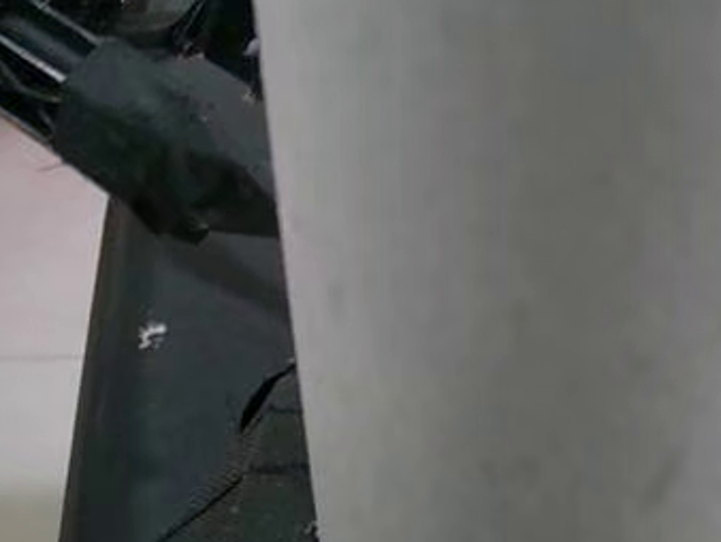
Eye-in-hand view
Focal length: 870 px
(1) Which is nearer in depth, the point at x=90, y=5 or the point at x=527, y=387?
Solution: It's the point at x=527, y=387.
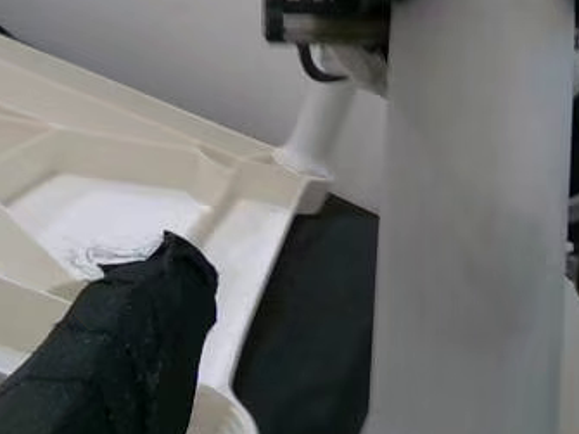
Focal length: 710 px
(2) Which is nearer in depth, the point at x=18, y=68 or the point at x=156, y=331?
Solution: It's the point at x=156, y=331.
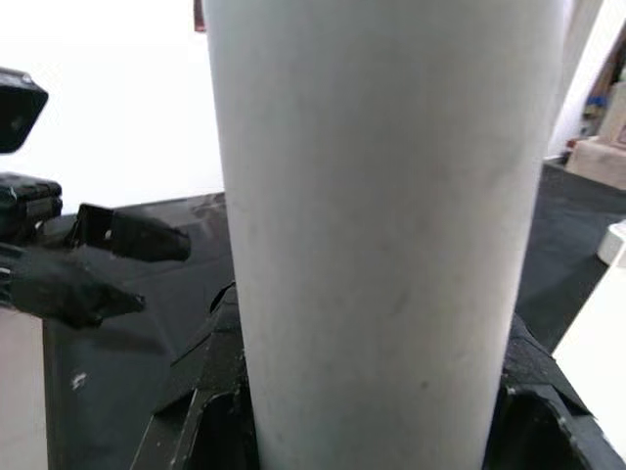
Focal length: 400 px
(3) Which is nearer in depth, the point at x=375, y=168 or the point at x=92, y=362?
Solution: It's the point at x=375, y=168.
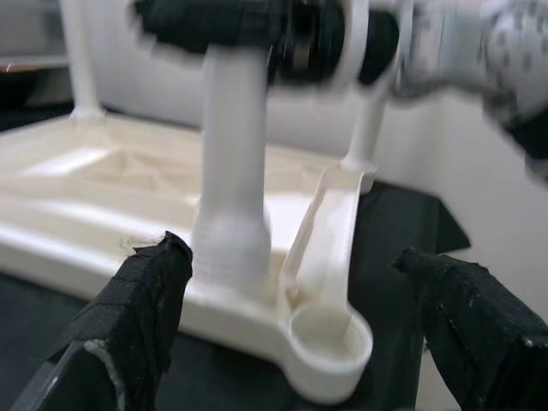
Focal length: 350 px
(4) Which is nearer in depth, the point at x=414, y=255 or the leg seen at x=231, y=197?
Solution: It's the point at x=414, y=255.
